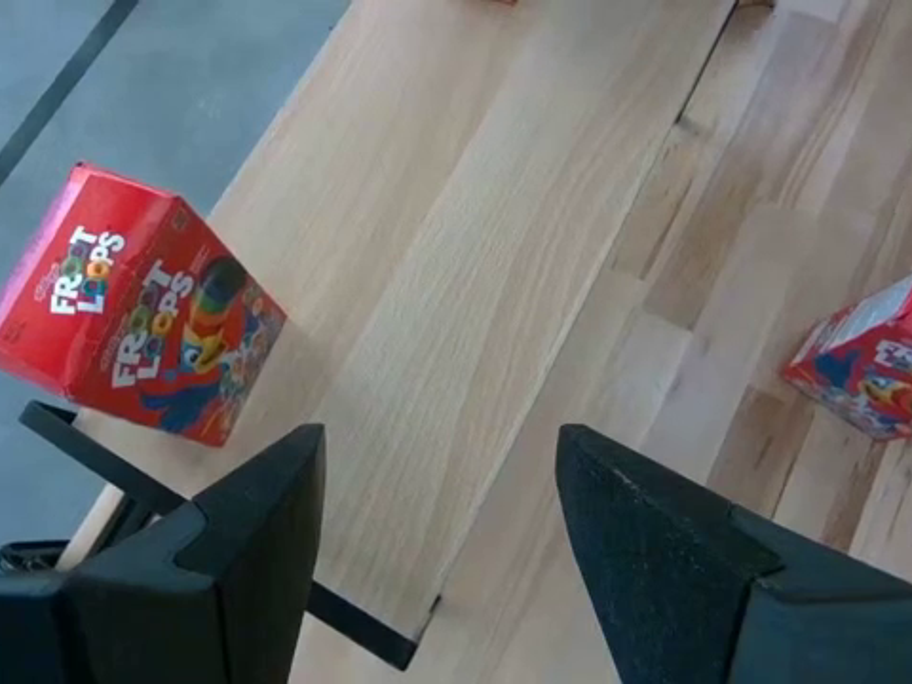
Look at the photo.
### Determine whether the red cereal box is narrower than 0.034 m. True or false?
False.

